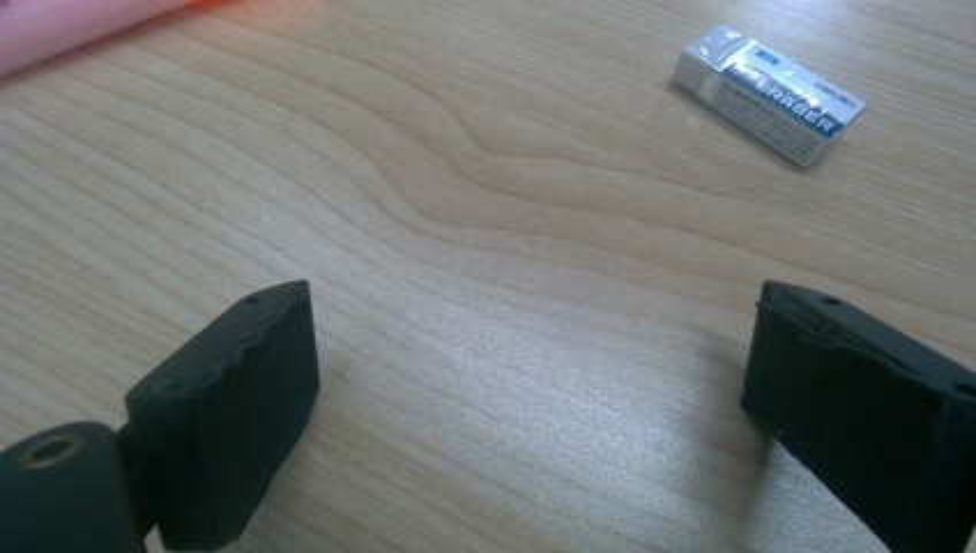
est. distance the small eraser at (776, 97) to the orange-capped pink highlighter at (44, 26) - 195 mm
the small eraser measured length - 43 mm
